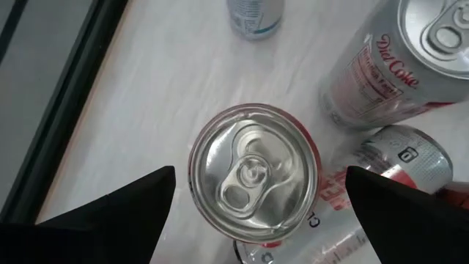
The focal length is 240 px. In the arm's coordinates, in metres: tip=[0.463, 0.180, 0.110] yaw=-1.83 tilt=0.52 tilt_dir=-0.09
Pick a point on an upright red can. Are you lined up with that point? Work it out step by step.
Upright red can: at (252, 176)
Going straight down, the gripper lands at: (258, 175)
Gap right in the image ≈ -0.002 m
Gap up in the image ≈ 0.000 m
Image right, in the arm's axes = (cos(yaw), sin(yaw)) = (cos(-1.83), sin(-1.83)) = (-0.256, -0.967)
Image up, in the arm's axes = (-sin(yaw), cos(yaw)) = (0.967, -0.256)
Move = gap right * image right + gap up * image up = -0.002 * (-0.256, -0.967) + 0.000 * (0.967, -0.256) = (0.001, 0.002) m
New position = tip + move = (0.463, 0.180) + (0.001, 0.002) = (0.464, 0.182) m
Distance to move = sqrt(0.001^2 + 0.002^2) = 0.002 m
Lined up (within 0.02 m)? 0.002 < 0.02, so yes
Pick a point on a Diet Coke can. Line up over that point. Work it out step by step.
Diet Coke can: at (400, 59)
Going straight down, the gripper lands at: (258, 175)
Gap right in the image ≈ 0.064 m
Gap up in the image ≈ 0.050 m
Image right, in the arm's axes = (cos(yaw), sin(yaw)) = (cos(-1.83), sin(-1.83)) = (-0.256, -0.967)
Image up, in the arm's axes = (-sin(yaw), cos(yaw)) = (0.967, -0.256)
Move = gap right * image right + gap up * image up = 0.064 * (-0.256, -0.967) + 0.050 * (0.967, -0.256) = (0.032, -0.075) m
New position = tip + move = (0.463, 0.180) + (0.032, -0.075) = (0.495, 0.105) m
Distance to move = sqrt(0.032^2 + (-0.075)^2) = 0.082 m
Lined up before the move (within 0.02 m)? 0.082 >= 0.02, so no
